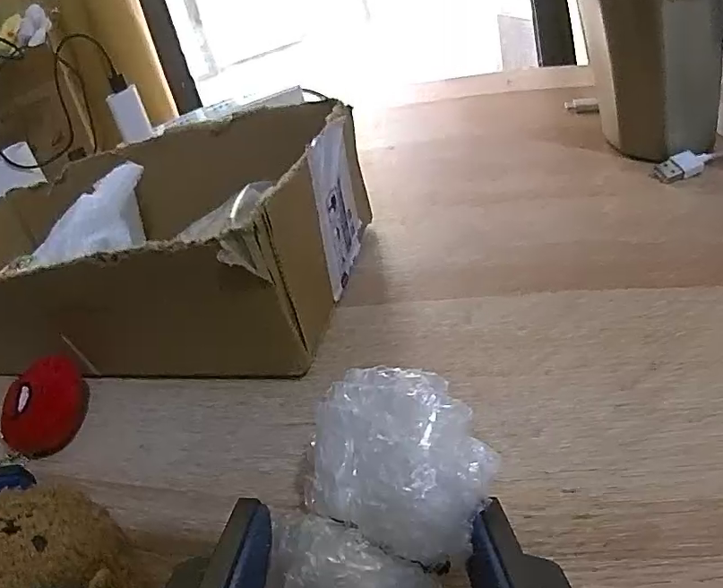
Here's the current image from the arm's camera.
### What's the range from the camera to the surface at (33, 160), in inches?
20.0

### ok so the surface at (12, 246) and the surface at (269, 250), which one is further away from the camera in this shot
surface at (12, 246)

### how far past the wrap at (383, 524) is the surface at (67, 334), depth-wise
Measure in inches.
4.4

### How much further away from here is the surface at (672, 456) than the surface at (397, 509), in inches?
1.3

